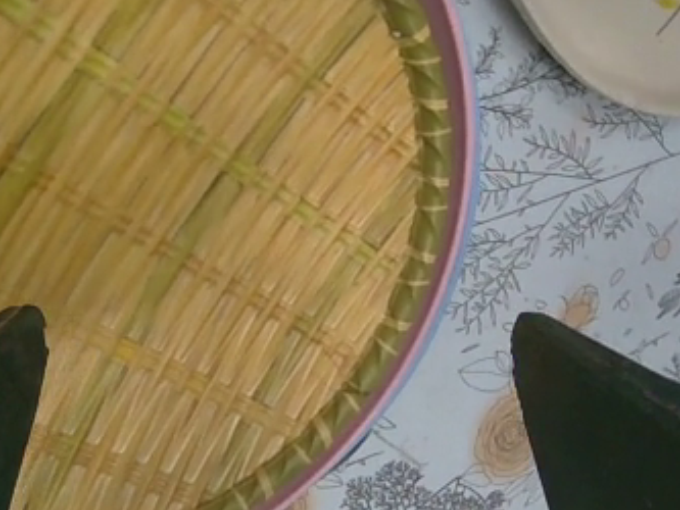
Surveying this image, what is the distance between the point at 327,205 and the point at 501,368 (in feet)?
0.428

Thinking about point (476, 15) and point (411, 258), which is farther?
point (476, 15)

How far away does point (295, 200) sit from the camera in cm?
20.9

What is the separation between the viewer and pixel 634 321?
342 mm

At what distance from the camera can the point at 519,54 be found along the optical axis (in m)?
0.277

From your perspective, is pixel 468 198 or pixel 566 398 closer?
pixel 566 398

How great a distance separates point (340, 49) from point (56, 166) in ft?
0.242

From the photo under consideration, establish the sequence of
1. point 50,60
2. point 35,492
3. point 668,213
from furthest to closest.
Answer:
point 668,213 → point 35,492 → point 50,60

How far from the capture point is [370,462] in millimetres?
294

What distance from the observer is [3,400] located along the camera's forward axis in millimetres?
127

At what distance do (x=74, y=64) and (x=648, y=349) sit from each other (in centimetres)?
27.6

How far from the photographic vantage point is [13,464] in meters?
0.132

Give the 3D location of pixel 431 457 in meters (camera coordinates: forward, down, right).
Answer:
(0.308, 0.077, 0.034)

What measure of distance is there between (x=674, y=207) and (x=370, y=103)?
183mm

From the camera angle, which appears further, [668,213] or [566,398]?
[668,213]

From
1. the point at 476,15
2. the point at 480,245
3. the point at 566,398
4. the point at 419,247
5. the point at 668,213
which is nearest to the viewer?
the point at 566,398

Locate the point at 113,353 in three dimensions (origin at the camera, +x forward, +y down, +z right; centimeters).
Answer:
(19.4, 2.4, -5.6)

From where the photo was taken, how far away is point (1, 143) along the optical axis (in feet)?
0.533

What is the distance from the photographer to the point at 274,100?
0.642ft

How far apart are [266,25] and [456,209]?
77 mm

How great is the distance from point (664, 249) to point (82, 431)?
0.819 ft

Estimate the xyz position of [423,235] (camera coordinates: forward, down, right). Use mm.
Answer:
(226, -6, 23)

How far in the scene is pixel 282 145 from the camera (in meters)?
0.202
